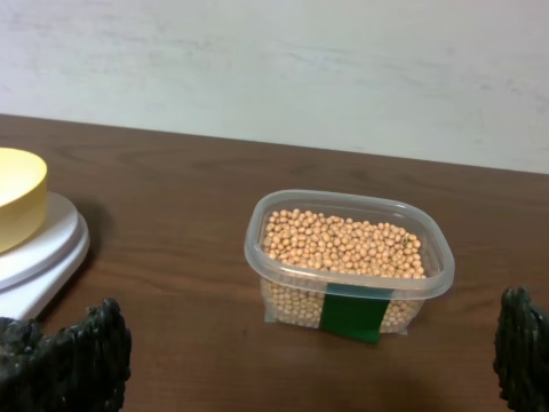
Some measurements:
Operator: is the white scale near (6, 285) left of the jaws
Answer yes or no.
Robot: yes
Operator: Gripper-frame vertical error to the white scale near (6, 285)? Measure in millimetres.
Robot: down by 92mm
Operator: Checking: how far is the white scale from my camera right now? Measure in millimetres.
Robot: about 265mm
